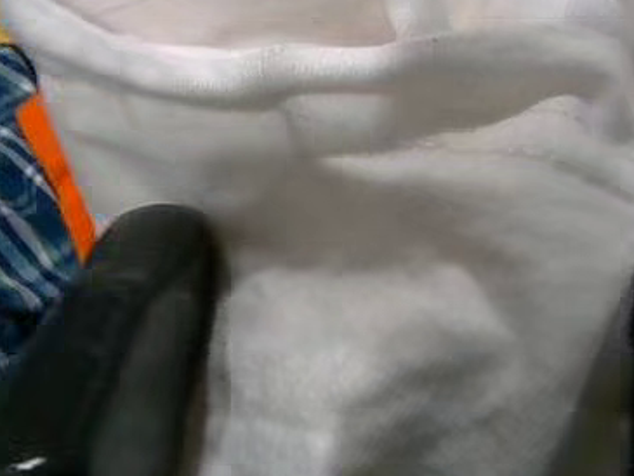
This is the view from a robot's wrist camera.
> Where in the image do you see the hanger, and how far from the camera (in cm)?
not found
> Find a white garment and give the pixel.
(412, 318)
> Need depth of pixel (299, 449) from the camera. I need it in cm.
7.6 centimeters
